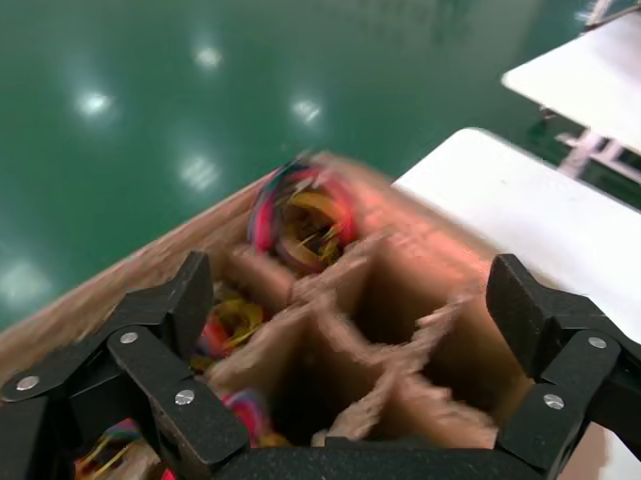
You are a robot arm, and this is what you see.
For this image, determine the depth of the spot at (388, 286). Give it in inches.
14.9
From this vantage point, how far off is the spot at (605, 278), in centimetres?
71.3
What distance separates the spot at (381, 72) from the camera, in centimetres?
246.5
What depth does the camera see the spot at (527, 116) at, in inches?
95.7
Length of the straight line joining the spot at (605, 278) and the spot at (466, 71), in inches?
90.8
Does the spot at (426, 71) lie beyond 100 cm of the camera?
Yes
